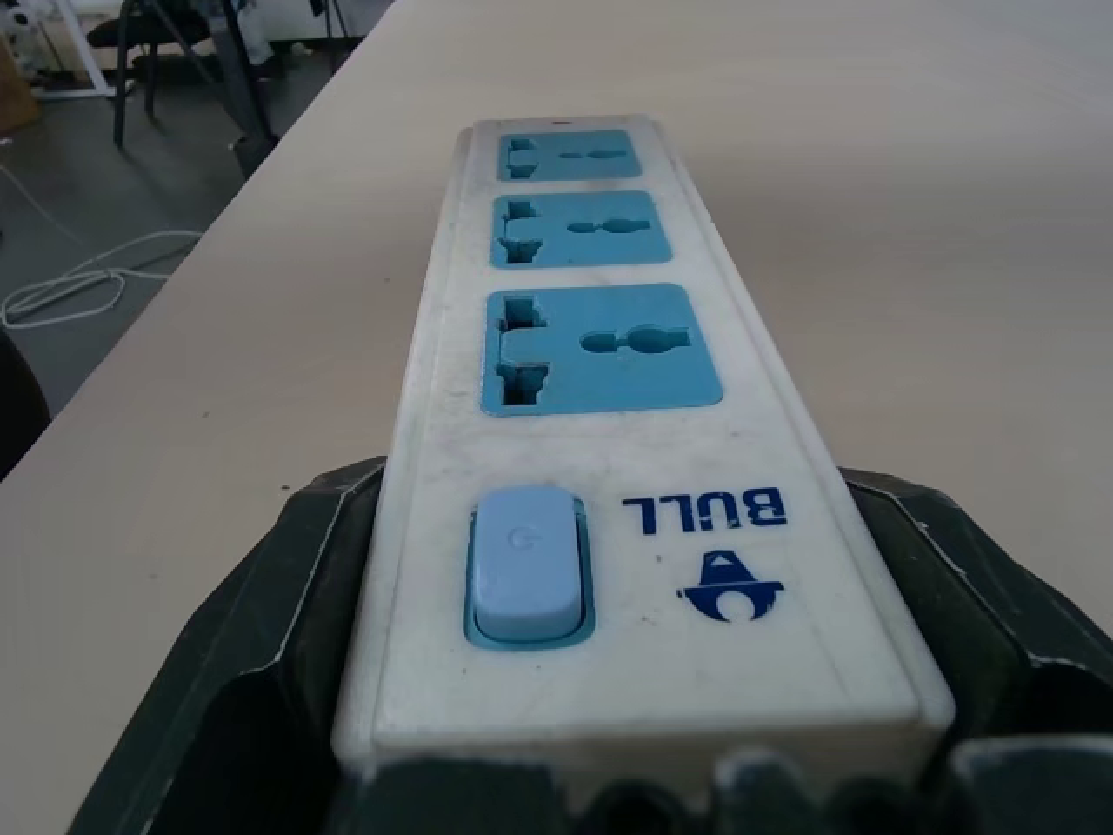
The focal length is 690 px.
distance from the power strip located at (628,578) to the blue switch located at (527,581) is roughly 10 millimetres
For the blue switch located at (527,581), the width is 11 millimetres.
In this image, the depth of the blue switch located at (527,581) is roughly 66 millimetres.
